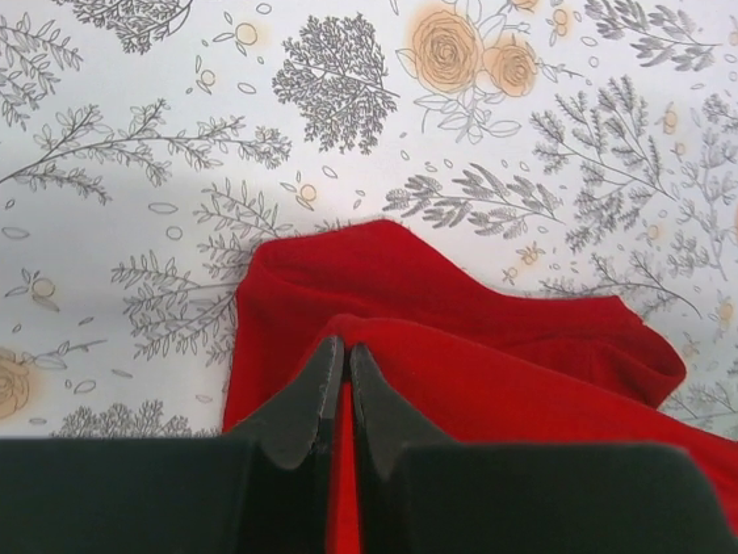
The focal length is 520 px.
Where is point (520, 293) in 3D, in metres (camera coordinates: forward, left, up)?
(0.291, -0.084, -0.009)

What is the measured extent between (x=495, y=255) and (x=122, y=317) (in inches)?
7.38

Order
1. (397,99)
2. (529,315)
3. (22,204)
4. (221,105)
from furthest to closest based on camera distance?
(529,315)
(397,99)
(221,105)
(22,204)

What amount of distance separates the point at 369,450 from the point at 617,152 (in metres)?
0.294

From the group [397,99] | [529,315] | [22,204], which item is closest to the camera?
[22,204]

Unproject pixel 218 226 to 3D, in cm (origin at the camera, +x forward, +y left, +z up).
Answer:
(22.3, 6.6, 2.2)

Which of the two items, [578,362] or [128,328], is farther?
[578,362]

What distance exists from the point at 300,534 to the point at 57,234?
191 millimetres

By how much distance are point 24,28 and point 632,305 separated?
343 mm

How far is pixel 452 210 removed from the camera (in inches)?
10.54

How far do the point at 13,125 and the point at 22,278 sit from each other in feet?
0.192

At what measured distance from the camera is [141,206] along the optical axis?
21.0 centimetres

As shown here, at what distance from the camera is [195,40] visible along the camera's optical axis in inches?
8.33

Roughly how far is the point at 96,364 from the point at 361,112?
0.532 feet

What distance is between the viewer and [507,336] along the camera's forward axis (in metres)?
0.281

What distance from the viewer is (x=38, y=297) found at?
198mm

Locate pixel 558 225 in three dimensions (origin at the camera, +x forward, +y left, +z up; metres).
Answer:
(0.296, -0.107, 0.029)

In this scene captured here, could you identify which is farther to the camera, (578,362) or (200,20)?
(578,362)

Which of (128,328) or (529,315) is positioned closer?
(128,328)

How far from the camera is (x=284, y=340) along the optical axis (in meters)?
0.231

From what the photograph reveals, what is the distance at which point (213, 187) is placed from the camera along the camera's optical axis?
22.0 centimetres

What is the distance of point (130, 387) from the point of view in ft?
0.705

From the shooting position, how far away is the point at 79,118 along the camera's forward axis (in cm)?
19.8
